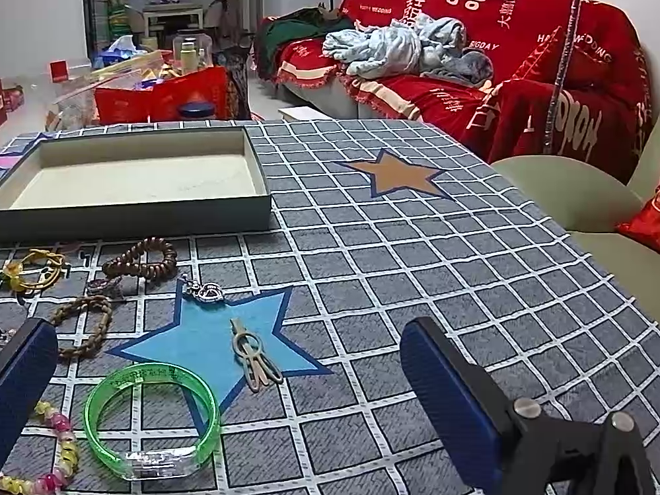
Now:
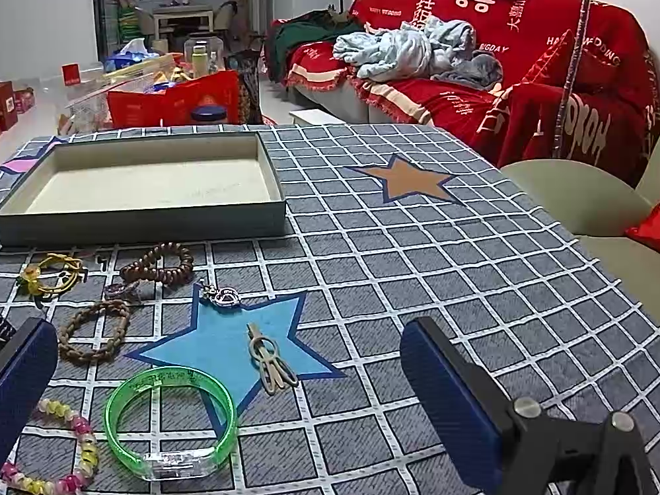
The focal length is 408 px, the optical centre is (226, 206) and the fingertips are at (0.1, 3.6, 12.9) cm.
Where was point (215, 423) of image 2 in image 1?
[197, 421]
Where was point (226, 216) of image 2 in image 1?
[212, 210]
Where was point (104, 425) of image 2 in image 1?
[84, 423]
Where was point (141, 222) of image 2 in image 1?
[125, 217]
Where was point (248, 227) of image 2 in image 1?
[233, 221]
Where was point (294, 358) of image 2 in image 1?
[279, 354]
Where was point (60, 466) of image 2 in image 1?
[40, 465]
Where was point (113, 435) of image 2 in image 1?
[93, 433]
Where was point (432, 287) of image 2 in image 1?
[421, 282]
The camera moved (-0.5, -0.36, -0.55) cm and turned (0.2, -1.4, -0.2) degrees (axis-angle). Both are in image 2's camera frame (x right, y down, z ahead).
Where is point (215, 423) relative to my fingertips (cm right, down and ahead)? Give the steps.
In image 1: (197, 421)
Lens distortion: too large to triangulate
Estimated depth ~ 20.7 cm
Right of the camera ~ -0.6 cm
Down from the camera ~ 12.3 cm
Offset = (right, down, depth) - fingertips = (-0.6, 12.3, 20.7) - (0.1, 3.6, 12.9) = (-0.7, 8.7, 7.8) cm
Between the fingers? no
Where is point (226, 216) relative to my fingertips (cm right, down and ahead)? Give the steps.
In image 1: (212, 210)
Lens distortion: small
Corrected for the turn = (212, 210) rotated by (-0.2, 1.4, 0.2) degrees = (222, 211)
Parallax in y = 211 - 216 = -5 px, too small to triangulate
Estimated depth ~ 36.5 cm
Right of the camera = (x - centre x) * depth / focal length = (226 - 226) * 36.5 / 408 = 0.0 cm
Down from the camera = (y - centre y) * depth / focal length = (216 - 206) * 36.5 / 408 = 0.9 cm
Offset = (right, down, depth) - fingertips = (0.0, 0.9, 36.5) - (0.1, 3.6, 12.9) = (-0.1, -2.7, 23.6) cm
Between the fingers? no
